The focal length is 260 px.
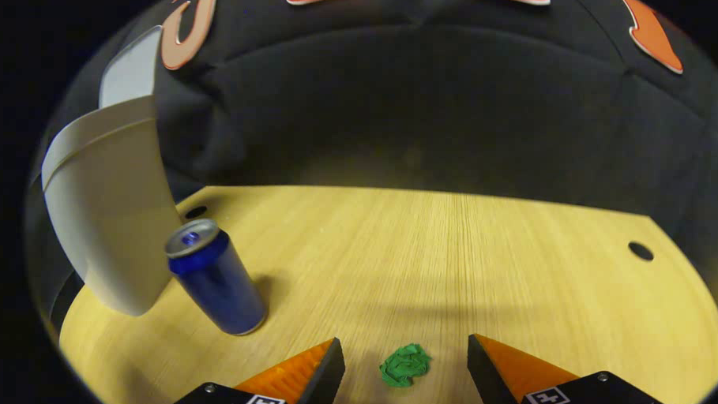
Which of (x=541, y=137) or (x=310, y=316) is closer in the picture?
(x=310, y=316)

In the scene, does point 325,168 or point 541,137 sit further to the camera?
point 325,168

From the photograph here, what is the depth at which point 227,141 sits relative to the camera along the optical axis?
44.6 centimetres

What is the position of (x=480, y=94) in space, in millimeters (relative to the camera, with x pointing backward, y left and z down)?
(-284, -155, -173)

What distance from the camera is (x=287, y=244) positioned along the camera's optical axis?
31.7 cm

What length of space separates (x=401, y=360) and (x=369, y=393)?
0.127ft

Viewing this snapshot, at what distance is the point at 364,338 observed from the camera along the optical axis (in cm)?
17.8

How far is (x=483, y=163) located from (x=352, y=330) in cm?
32.4

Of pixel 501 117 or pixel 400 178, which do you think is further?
pixel 400 178

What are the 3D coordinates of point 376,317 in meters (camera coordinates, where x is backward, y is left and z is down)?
(-0.199, -0.013, 0.115)

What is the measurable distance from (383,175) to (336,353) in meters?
0.337

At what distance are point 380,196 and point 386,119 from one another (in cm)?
14.3

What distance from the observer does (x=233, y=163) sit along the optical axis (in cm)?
48.5

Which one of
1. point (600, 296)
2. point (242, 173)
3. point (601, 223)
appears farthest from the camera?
point (242, 173)

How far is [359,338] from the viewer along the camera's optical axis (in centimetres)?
17.9

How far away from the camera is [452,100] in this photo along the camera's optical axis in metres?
0.304

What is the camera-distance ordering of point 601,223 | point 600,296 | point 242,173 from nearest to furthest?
point 600,296
point 601,223
point 242,173

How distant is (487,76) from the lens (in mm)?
264

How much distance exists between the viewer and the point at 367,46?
279 mm

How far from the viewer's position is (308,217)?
0.376m

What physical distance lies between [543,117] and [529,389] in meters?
0.370

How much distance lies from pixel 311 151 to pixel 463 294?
343mm

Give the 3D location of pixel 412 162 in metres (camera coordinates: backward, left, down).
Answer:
(-0.389, -0.083, -0.073)
